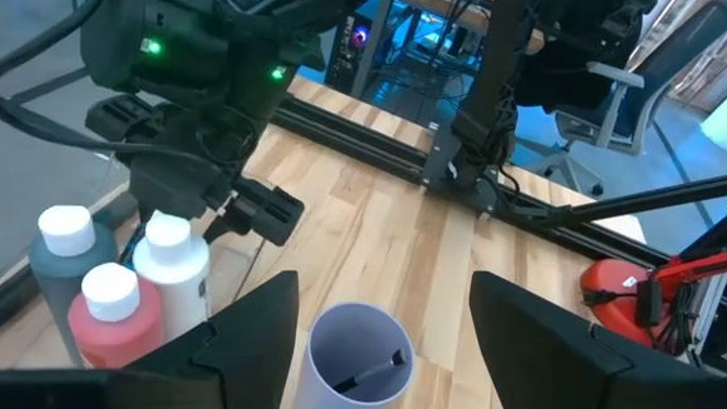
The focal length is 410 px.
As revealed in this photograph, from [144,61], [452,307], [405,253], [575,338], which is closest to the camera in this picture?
[575,338]

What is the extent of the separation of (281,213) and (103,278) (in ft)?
0.457

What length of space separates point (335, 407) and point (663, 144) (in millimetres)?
4105

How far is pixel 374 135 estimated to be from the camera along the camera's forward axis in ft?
2.287

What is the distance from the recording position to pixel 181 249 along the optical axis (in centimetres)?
26.7

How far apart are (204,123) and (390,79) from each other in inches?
85.02

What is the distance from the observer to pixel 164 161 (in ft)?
0.873

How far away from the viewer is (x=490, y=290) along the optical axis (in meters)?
0.095

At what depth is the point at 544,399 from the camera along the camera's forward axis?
0.074 meters

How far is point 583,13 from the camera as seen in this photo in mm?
1533

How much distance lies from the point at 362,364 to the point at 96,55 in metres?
0.283

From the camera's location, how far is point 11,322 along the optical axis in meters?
0.341

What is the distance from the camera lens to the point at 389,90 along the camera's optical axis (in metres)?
2.271

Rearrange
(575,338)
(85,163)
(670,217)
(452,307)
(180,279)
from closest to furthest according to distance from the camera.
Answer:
(575,338)
(180,279)
(452,307)
(85,163)
(670,217)

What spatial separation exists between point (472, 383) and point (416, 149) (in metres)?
0.398

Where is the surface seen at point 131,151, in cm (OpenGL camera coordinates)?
(-14.9, 3.4, -25.7)

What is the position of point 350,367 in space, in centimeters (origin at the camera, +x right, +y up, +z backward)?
(-1.1, -13.5, -33.4)

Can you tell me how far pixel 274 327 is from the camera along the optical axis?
0.258 ft

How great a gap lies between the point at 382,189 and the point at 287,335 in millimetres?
537

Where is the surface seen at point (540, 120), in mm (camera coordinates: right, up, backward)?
(1112, 527, -2574)

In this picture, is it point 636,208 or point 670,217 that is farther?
point 670,217

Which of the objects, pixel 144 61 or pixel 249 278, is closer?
pixel 144 61
